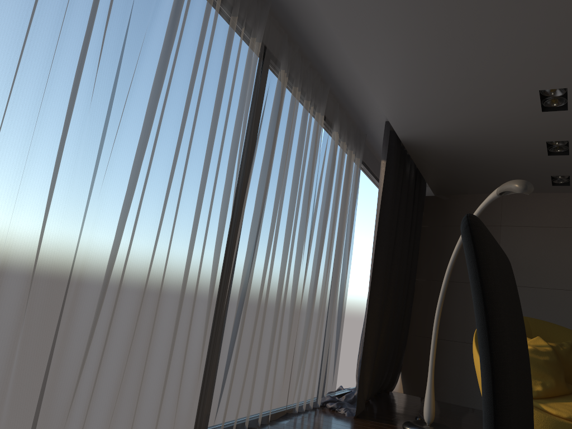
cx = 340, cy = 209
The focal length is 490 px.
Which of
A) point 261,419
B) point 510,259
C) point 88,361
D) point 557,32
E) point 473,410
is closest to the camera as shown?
point 88,361

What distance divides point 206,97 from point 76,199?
3.30 feet

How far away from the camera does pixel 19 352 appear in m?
1.72

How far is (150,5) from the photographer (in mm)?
2220

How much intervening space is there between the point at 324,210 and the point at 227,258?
1436 millimetres

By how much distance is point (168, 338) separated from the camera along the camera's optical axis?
2407mm

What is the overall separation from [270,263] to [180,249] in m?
0.97

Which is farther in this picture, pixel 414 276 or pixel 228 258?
pixel 414 276

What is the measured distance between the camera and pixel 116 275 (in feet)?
6.91

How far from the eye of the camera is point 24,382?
68.6 inches

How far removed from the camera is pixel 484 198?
6.03 meters

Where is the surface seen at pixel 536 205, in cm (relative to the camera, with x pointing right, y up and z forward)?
(228, 4, 571)

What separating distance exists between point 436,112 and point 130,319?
279cm

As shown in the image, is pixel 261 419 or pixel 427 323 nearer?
pixel 261 419

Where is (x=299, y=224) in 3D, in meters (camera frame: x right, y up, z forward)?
(-0.32, -0.12, 3.80)

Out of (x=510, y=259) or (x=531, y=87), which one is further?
(x=510, y=259)

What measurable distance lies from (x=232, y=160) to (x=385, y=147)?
2127 millimetres

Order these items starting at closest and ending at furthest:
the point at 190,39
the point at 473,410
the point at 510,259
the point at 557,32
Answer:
the point at 190,39
the point at 557,32
the point at 473,410
the point at 510,259

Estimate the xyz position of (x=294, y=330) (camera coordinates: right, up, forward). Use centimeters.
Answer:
(-35, -94, 381)

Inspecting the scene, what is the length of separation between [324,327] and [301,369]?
54cm

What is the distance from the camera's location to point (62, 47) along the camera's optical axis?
6.05 feet

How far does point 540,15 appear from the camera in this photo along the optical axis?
265 centimetres

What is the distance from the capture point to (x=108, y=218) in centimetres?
205
